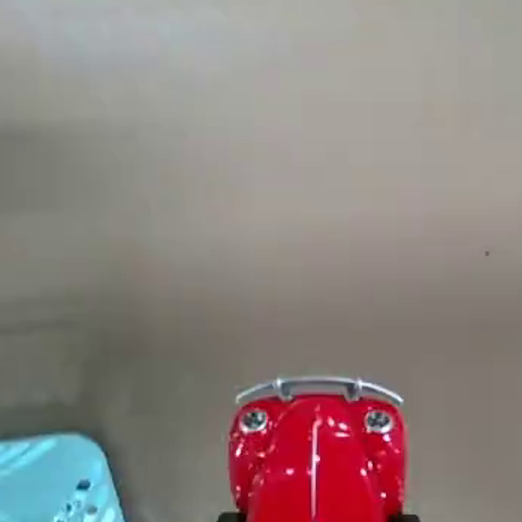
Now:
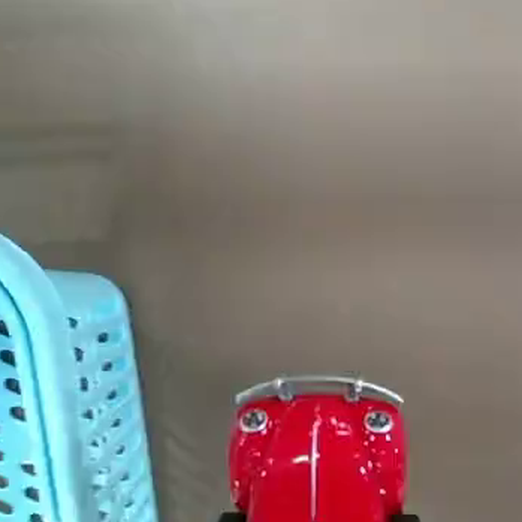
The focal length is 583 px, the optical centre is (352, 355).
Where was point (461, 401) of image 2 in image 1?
[428, 513]
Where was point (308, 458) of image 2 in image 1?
moved
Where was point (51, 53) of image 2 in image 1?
[3, 230]
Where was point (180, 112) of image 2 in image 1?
[137, 277]
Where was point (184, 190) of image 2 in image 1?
[149, 348]
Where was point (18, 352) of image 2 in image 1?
out of view
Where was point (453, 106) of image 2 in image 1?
[403, 253]
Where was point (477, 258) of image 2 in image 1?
[435, 388]
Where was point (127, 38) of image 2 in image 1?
[77, 211]
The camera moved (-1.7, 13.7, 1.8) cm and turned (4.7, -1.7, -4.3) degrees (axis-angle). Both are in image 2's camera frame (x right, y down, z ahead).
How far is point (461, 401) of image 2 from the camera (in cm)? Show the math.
In image 1: (428, 513)
Lens distortion: small
Without the rotation = (428, 513) rotated by (-4.7, 1.7, 4.3) degrees = (434, 573)
Parallax in y = 573 - 401 = 172 px
Pixels from centre = 573 - 355 = 218 px
Depth = (focal length * move down - pixels from centre * move ahead) / parallax = (583 * 13.7 - 218 * 1.8) / 172 = (7987.1 - 392.4) / 172 = 7594.7 / 172 = 44.2 cm
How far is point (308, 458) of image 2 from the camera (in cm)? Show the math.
In image 1: it moved, so can't triangulate
Depth: about 13.5 cm
